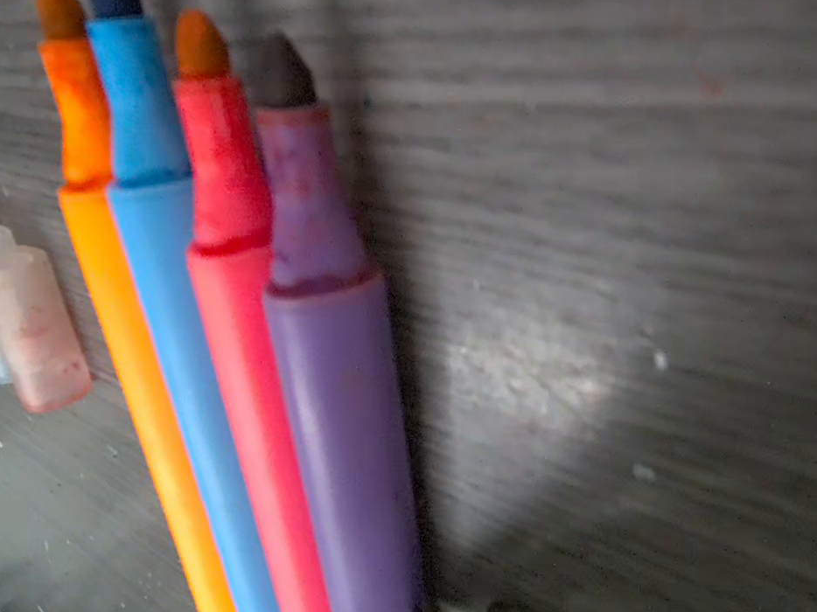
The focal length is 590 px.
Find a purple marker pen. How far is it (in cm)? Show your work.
Location: (324, 295)
Edges: (283, 387), (394, 369)
Apparent size = sqrt((394 - 283)^2 + (387 - 369)^2) = 112 px
Real size ≈ 1.4 cm
Distance = focal length * real size / apparent size = 590 * 1.4 / 112 = 7.4 cm
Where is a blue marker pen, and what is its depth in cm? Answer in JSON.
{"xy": [150, 194], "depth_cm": 8.0}
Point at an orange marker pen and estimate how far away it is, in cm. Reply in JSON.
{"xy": [68, 59], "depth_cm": 8.4}
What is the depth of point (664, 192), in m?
0.05
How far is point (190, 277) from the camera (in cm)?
8.4
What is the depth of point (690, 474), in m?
0.06
